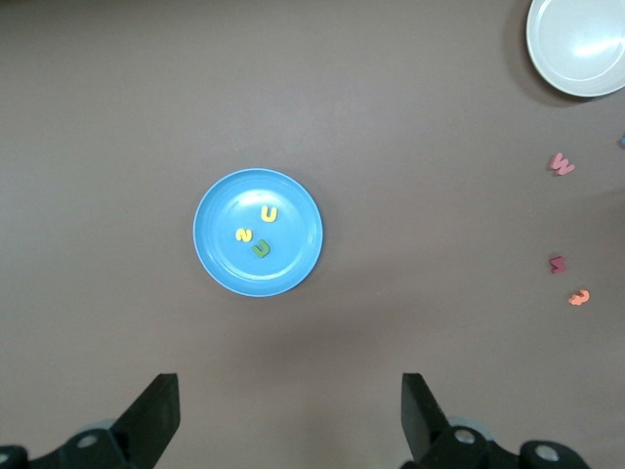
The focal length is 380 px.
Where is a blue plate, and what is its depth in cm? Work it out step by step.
Pixel: (257, 225)
Opposite edges: (212, 186), (303, 278)
Apparent span = sqrt((303 - 212)^2 + (278 - 186)^2) = 129 px
Physical span ≈ 19.6 cm
Distance from the camera = focal length * physical span / apparent span = 380 * 19.6 / 129 = 57.7 cm
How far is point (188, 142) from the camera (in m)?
0.58
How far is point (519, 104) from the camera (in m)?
0.58
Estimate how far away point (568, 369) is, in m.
0.63
